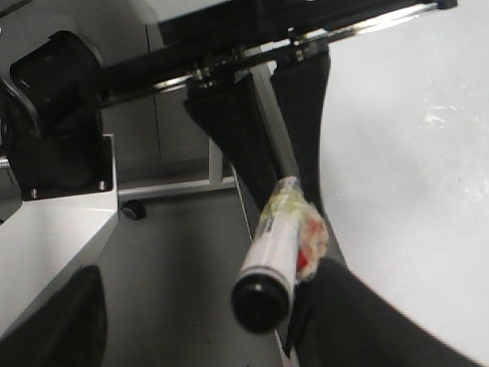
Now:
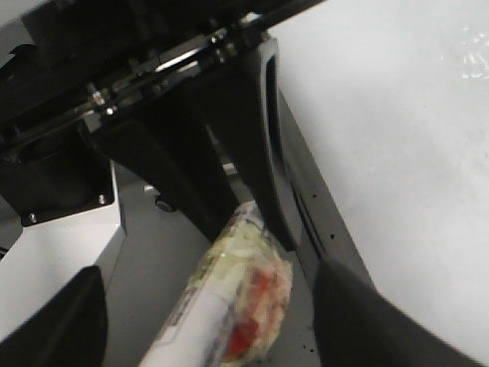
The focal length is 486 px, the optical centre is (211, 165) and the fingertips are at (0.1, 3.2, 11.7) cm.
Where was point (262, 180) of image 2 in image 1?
[311, 157]
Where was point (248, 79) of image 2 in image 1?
[322, 75]
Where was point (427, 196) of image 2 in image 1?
[407, 209]
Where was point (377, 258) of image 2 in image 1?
[359, 258]
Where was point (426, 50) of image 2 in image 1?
[419, 90]
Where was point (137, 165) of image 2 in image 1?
[214, 130]
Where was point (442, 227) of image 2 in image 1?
[417, 235]
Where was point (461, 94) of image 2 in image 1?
[443, 129]
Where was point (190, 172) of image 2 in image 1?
[253, 141]
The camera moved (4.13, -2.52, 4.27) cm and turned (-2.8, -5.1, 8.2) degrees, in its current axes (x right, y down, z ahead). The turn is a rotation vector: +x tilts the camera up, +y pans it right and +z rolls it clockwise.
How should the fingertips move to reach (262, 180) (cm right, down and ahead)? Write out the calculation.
Match in image 1: (311, 157)
Lens distortion: small
Without the rotation = (311, 157) rotated by (2.8, 5.1, -8.2) degrees = (353, 115)
Disparity in x = 353 - 262 = 91 px
Pixels from centre = 353 - 211 = 142 px
Depth = (focal length * move right - pixels from centre * move ahead) / disparity = (486 * 4.13 - 142 * 4.27) / 91 = (2007.18 - 606.34) / 91 = 1400.84 / 91 = 15.4 cm
Right of the camera = (x - centre x) * depth / focal length = (262 - 211) * 15.4 / 486 = 1.6 cm
Down from the camera = (y - centre y) * depth / focal length = (180 - 165) * 15.4 / 486 = 0.5 cm
From the fingertips = (right, down, depth) - fingertips = (1.6, 0.5, 15.4) - (0.1, 3.2, 11.7) = (1.5, -2.7, 3.7) cm
If I closed now, would that point be between the fingertips? no
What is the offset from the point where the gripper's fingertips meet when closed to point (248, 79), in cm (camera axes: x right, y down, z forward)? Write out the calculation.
Match in image 1: (322, 75)
Lens distortion: small
Without the rotation = (322, 75) rotated by (2.8, 5.1, -8.2) degrees = (354, 29)
Disparity in x = 354 - 248 = 106 px
Pixels from centre = 354 - 211 = 143 px
Depth = (focal length * move right - pixels from centre * move ahead) / disparity = (486 * 4.13 - 143 * 4.27) / 106 = (2007.18 - 610.61) / 106 = 1396.57 / 106 = 13.2 cm
Right of the camera = (x - centre x) * depth / focal length = (248 - 211) * 13.2 / 486 = 1.0 cm
Down from the camera = (y - centre y) * depth / focal length = (79 - 165) * 13.2 / 486 = -2.3 cm
From the fingertips = (right, down, depth) - fingertips = (1.0, -2.3, 13.2) - (0.1, 3.2, 11.7) = (0.9, -5.5, 1.5) cm
If I closed now, would that point be between the fingertips? no
